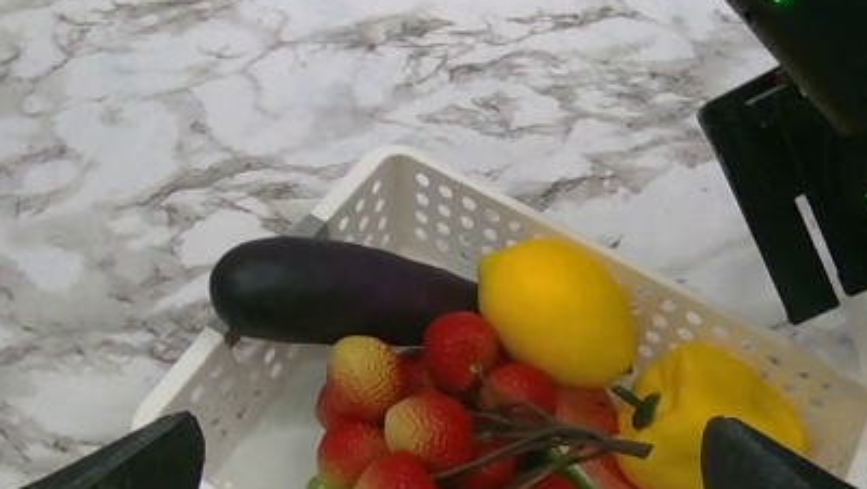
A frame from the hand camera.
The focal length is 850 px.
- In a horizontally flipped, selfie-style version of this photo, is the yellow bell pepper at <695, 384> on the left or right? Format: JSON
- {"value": "left"}
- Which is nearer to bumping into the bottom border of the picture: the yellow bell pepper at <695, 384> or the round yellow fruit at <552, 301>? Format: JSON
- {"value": "the yellow bell pepper"}
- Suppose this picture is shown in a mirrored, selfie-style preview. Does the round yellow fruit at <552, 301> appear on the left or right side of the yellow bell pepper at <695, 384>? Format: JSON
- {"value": "right"}
